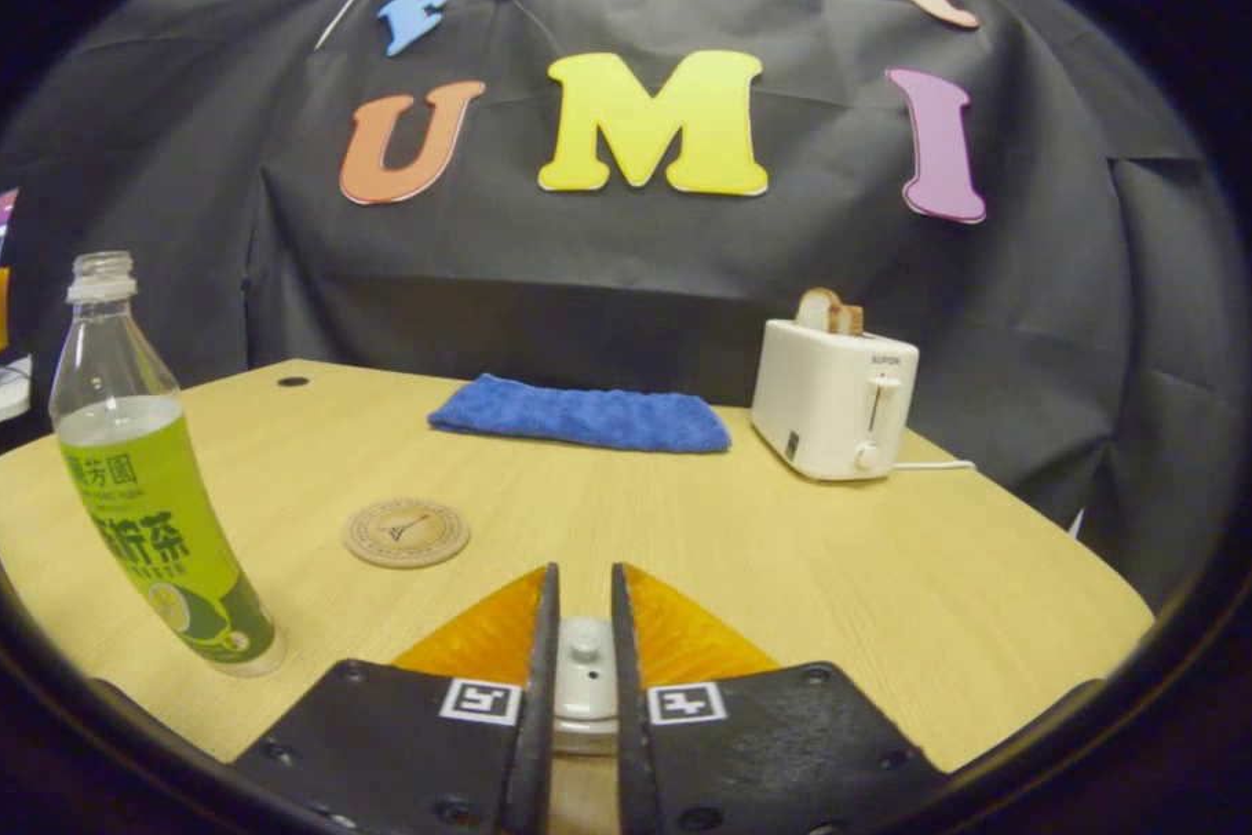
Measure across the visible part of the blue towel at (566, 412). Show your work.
Physical size: about 35.9 cm
Endpoints: (447, 401), (726, 428)
Apparent size = sqrt((726 - 447)^2 + (428 - 401)^2) = 280 px
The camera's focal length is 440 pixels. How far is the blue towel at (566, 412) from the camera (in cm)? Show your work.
Depth = focal length * physical size / apparent size = 440 * 35.9 / 280 = 56.4 cm
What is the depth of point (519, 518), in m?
0.318
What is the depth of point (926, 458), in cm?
44.5
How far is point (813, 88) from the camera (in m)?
0.497
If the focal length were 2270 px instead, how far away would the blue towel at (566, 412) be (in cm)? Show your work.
Depth = focal length * physical size / apparent size = 2270 * 35.9 / 280 = 291.0 cm
